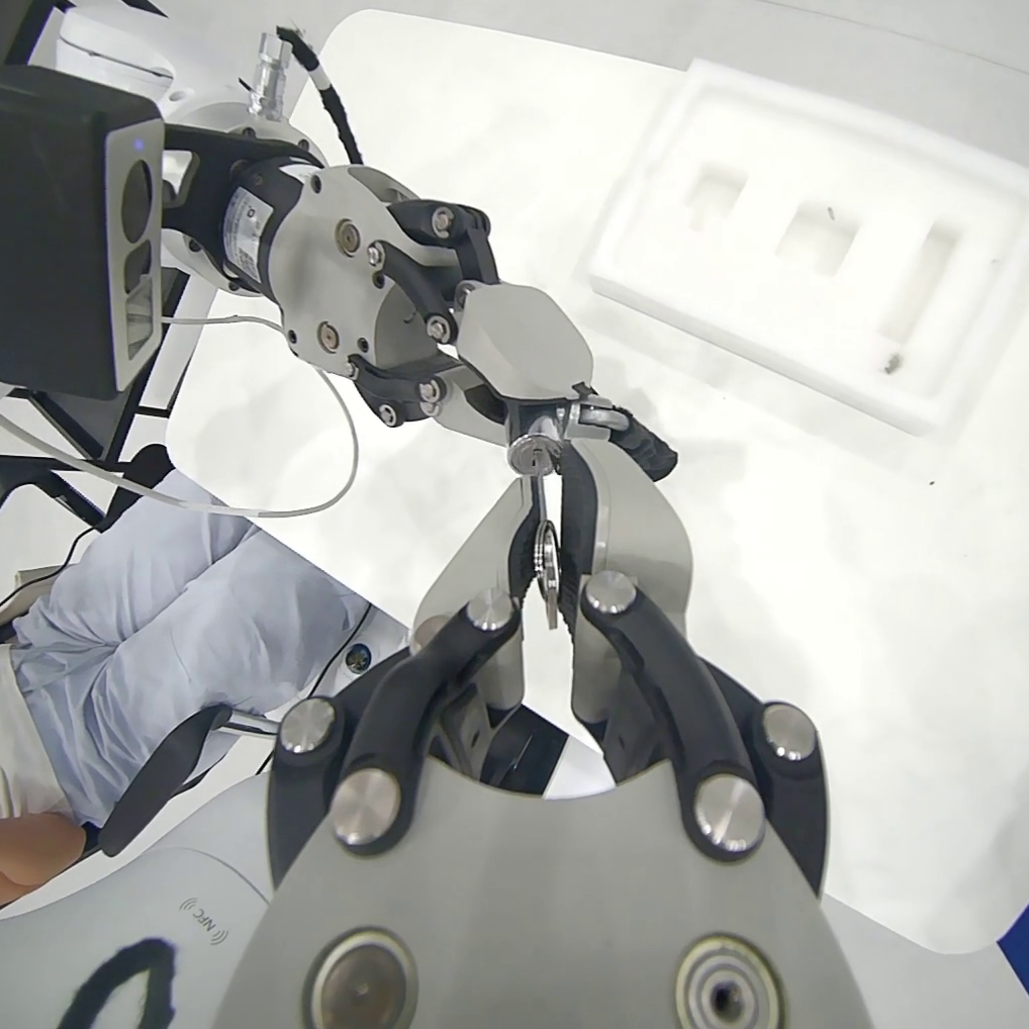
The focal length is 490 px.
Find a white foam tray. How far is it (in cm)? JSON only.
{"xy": [848, 249], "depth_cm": 37.5}
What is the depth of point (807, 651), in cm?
40.4
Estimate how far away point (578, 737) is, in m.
0.457
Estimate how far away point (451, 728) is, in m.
0.075
